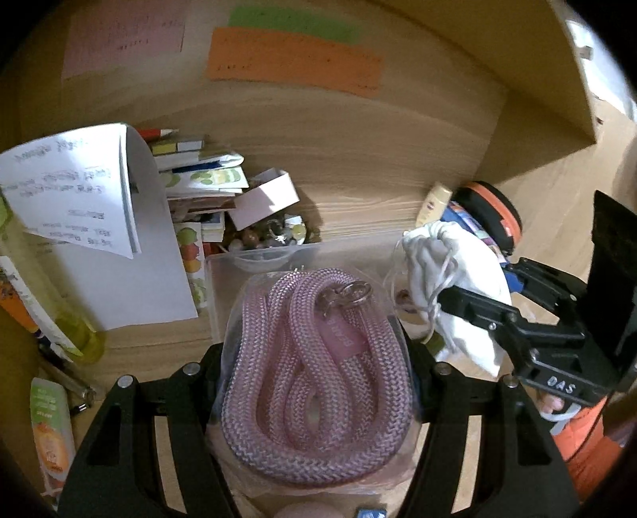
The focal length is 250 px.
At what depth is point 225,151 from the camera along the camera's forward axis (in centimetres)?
24.9

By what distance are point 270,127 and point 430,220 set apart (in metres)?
0.322

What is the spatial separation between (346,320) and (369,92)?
0.940 ft

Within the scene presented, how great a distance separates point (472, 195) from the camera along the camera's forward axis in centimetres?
40.0

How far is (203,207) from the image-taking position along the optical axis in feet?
0.609

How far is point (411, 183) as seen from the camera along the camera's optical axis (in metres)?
0.401

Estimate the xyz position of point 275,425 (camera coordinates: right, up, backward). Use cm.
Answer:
(-1.5, -5.6, -6.8)

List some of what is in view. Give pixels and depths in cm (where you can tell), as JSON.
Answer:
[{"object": "white sheet", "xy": [80, 199]}, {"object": "pink box", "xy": [267, 199], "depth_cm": 23.8}, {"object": "clear plastic bin", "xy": [223, 270]}, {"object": "clear plastic bag", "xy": [315, 375]}]

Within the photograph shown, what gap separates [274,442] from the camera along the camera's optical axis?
0.061m

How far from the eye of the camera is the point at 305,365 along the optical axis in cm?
8.6

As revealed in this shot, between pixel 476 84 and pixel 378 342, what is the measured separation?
45.7 cm

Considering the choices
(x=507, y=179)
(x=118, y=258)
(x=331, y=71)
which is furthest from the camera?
(x=507, y=179)

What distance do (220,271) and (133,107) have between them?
0.203 m

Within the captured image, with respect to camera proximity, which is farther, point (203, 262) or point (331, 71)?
point (331, 71)

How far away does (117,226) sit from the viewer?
89 mm

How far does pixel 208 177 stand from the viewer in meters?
0.180

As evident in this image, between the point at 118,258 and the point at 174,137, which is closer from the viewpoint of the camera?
the point at 118,258

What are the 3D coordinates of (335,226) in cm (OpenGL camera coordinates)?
(2.8, 5.1, -40.2)
